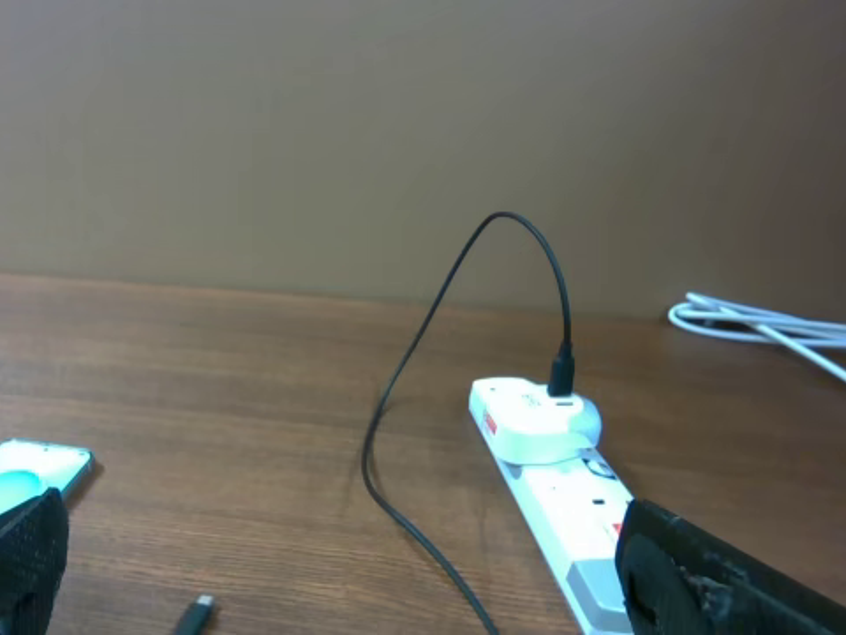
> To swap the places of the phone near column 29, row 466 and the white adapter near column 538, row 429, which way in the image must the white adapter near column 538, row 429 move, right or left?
left
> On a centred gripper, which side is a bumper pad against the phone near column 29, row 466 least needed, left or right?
right
